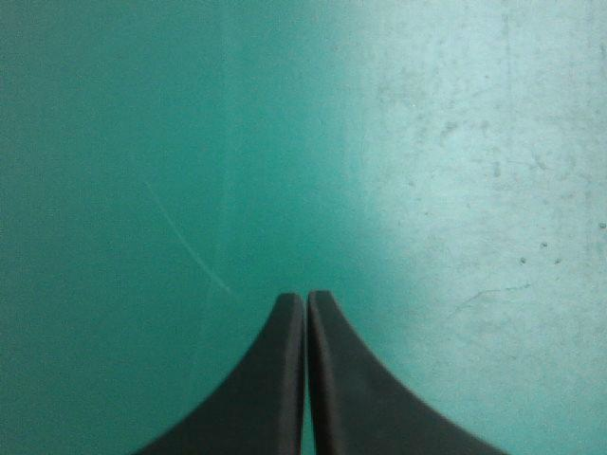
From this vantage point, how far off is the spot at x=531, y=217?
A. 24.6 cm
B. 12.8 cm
A
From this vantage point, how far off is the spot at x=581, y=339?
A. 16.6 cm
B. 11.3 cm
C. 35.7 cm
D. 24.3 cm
D
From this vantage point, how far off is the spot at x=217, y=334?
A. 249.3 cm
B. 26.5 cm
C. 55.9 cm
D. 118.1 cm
B
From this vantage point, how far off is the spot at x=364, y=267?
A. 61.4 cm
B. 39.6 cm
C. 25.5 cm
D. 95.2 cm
C
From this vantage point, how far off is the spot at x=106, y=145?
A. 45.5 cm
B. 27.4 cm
B
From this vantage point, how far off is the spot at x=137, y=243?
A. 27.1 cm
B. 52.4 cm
A
